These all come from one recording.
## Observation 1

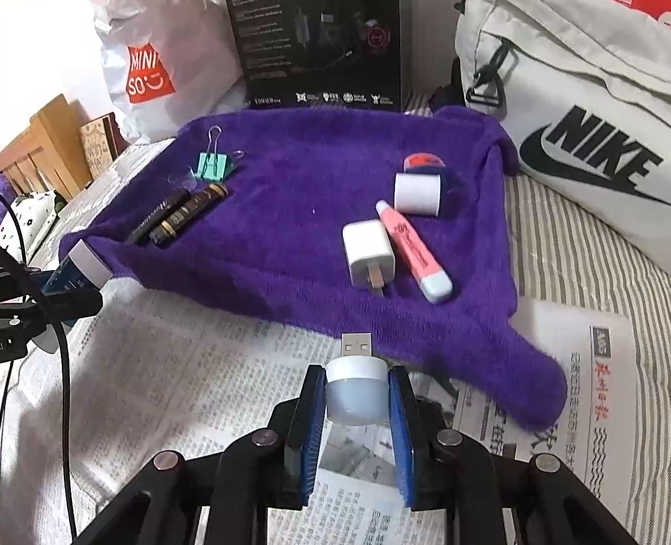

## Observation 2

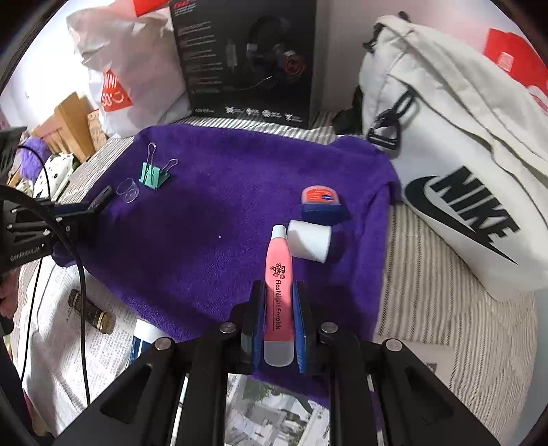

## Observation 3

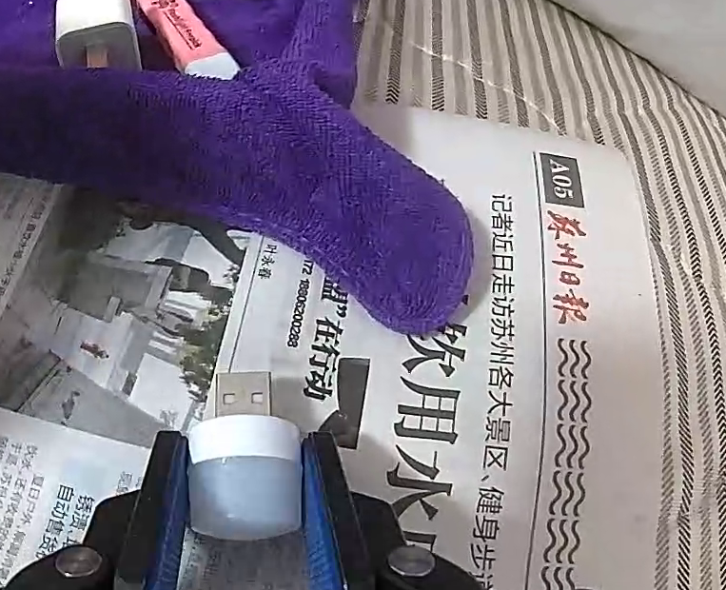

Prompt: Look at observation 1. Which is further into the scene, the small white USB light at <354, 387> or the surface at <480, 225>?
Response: the surface at <480, 225>

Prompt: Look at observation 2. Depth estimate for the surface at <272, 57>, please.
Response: about 19.5 cm

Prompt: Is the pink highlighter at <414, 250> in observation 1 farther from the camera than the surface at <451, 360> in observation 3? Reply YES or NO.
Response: YES

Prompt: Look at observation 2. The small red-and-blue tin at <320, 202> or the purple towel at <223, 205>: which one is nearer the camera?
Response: the small red-and-blue tin

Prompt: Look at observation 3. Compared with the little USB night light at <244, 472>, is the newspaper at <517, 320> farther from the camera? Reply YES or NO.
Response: YES

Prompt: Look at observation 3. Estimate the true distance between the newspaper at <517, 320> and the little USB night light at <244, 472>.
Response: about 8.1 cm

